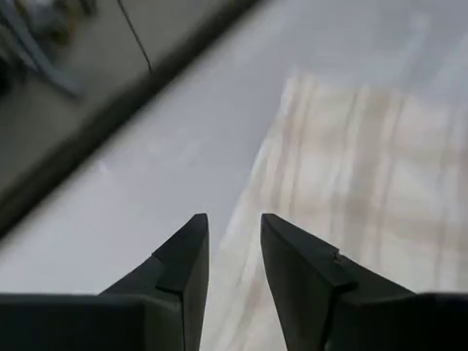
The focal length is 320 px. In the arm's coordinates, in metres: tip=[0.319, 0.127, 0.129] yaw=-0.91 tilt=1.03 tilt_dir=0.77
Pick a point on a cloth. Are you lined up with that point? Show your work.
Cloth: pixel (383, 171)
Spot straight below the gripper: (255, 330)
Error right in the image ≈ 0.116 m
Error up in the image ≈ 0.115 m
Image right, in the arm's axes = (cos(yaw), sin(yaw)) = (cos(-0.91), sin(-0.91)) = (0.614, -0.790)
Image up, in the arm's axes = (-sin(yaw), cos(yaw)) = (0.790, 0.614)
Move = error right * image right + error up * image up = 0.116 * (0.614, -0.790) + 0.115 * (0.790, 0.614) = (0.162, -0.021) m
Goal = tip + move = (0.319, 0.127) + (0.162, -0.021) = (0.481, 0.106) m
Distance to move = sqrt(0.162^2 + (-0.021)^2) = 0.163 m
Lined up (within 0.02 m)? 0.163 >= 0.02, so no
